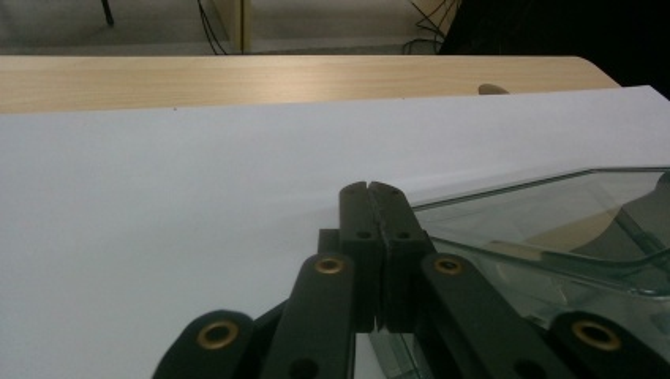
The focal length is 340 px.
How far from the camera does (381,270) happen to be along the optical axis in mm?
82

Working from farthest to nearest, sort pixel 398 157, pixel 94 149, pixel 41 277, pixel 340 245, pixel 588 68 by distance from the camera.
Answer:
pixel 588 68 > pixel 398 157 > pixel 94 149 > pixel 41 277 > pixel 340 245

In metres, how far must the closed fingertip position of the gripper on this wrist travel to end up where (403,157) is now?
0.17

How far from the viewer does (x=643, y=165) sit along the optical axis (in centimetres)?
34.6

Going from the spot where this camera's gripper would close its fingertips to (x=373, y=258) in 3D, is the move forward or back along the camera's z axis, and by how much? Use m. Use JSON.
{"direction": "back", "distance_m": 0.032}

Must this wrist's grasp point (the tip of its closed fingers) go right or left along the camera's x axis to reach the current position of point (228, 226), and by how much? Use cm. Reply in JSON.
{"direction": "left", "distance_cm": 7.5}

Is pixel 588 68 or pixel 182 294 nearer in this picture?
pixel 182 294

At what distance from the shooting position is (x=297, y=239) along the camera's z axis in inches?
8.41

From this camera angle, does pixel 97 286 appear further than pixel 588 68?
No

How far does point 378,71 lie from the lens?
389 millimetres

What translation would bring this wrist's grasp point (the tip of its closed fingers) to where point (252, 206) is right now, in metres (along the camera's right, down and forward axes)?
(-0.063, 0.003, 0.107)

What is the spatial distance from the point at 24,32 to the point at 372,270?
1.77m

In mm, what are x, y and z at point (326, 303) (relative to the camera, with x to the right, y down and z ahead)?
(-2, 20, 62)

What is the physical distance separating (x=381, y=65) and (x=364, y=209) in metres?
0.34

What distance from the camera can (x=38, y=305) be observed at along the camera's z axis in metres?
0.16

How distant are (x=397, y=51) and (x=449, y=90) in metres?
1.51

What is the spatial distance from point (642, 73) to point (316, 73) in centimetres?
99.8

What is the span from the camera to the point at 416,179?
0.27m

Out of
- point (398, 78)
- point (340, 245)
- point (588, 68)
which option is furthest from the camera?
point (588, 68)

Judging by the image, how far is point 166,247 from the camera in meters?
0.19

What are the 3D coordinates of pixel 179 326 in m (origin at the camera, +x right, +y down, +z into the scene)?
(-0.078, 0.068, 0.170)

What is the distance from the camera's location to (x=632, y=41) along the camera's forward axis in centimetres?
90.8

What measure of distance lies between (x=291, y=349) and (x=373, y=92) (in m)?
0.34

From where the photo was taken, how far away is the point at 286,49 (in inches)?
61.42

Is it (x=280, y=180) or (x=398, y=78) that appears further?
(x=398, y=78)

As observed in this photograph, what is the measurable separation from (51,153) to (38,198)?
33 millimetres

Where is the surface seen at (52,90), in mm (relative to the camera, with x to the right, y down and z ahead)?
(-226, -80, 273)
